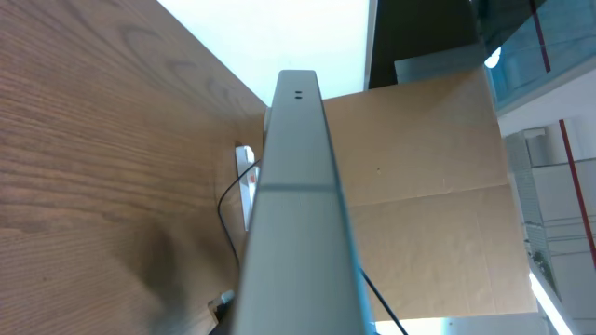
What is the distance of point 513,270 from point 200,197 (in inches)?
40.58

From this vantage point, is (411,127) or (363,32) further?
(411,127)

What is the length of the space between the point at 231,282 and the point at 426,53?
95.3 cm

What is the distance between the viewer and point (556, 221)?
2863 millimetres

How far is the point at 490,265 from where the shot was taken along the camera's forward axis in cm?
100.8

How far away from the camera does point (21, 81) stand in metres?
0.263

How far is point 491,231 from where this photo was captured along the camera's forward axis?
1.012 m

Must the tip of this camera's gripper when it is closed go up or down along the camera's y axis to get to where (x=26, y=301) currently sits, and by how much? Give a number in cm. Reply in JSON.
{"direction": "down", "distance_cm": 7.4}

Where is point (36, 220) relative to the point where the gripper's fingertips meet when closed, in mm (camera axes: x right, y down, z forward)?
(-225, 11, 162)

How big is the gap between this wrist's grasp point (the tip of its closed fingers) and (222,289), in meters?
0.528

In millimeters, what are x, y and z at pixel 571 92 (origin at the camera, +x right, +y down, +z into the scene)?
(1608, -447, 1777)

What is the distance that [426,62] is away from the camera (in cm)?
108.0

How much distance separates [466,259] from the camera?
3.369ft

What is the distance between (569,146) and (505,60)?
3.427 ft

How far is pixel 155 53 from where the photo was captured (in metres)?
0.472

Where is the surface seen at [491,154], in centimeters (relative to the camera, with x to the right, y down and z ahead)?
(64.7, -4.7, 101.8)

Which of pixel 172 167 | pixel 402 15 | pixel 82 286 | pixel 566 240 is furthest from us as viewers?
pixel 566 240

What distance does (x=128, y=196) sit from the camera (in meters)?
0.368

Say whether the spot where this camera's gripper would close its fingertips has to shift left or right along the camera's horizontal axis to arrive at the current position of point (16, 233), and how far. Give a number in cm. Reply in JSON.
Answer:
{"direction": "left", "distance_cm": 22.6}

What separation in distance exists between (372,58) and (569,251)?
10.286 feet

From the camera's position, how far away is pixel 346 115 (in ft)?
3.735

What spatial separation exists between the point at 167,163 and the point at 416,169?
87.1cm

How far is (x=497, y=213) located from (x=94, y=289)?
1123 mm

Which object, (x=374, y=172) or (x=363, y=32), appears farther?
(x=374, y=172)

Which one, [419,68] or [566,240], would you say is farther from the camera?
[566,240]

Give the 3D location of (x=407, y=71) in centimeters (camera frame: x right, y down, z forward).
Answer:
(38.9, -35.1, 109.5)

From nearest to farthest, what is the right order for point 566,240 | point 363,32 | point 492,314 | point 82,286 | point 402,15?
point 82,286 < point 363,32 < point 402,15 < point 492,314 < point 566,240
